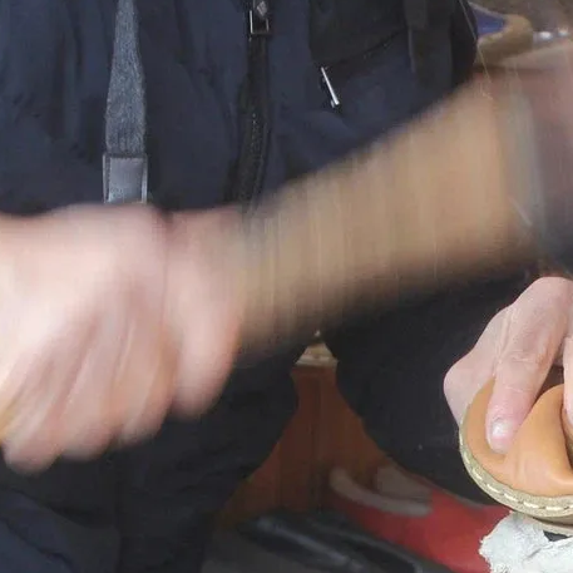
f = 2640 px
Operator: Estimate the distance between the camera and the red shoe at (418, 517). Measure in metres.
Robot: 2.24 m
